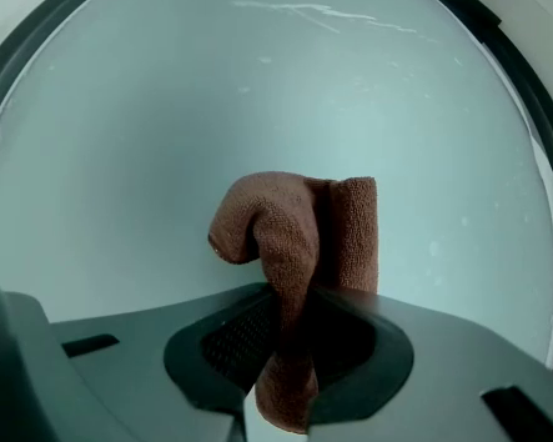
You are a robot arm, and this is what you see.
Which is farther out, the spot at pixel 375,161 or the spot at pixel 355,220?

spot at pixel 375,161

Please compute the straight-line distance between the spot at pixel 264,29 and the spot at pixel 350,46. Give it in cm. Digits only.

11.2

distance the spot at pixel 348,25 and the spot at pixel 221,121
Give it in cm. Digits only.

25.0

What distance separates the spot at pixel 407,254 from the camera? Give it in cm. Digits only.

13.3

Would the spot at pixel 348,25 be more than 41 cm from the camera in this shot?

no

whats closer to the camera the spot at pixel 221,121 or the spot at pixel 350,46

spot at pixel 221,121

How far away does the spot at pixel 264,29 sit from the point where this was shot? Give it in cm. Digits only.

16.1

